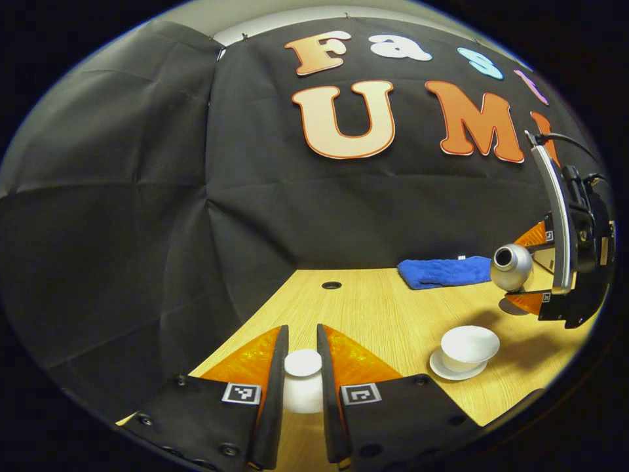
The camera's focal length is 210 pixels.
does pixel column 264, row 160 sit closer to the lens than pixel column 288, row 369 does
No.
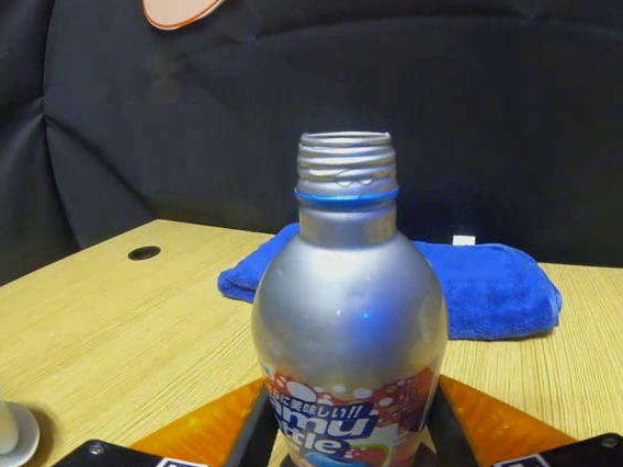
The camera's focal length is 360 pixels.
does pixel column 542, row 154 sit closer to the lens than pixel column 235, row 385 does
No.
